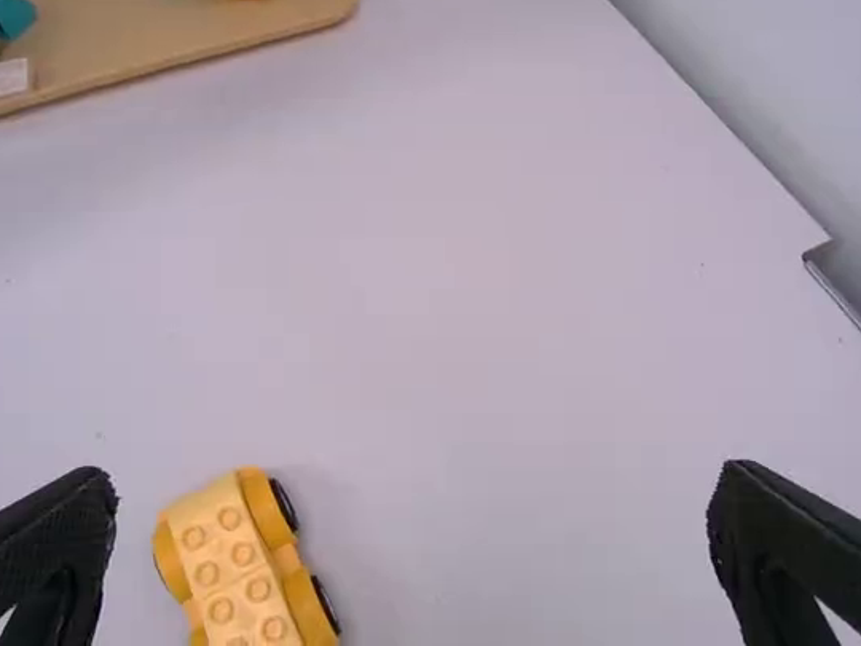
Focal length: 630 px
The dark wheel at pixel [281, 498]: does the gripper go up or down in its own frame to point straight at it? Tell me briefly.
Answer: You'd move down.
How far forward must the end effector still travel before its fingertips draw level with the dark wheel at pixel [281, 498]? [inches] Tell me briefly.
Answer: 5.7 inches.
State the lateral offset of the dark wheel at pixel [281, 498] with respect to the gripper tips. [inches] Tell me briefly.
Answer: Roughly 2.5 inches to the left.
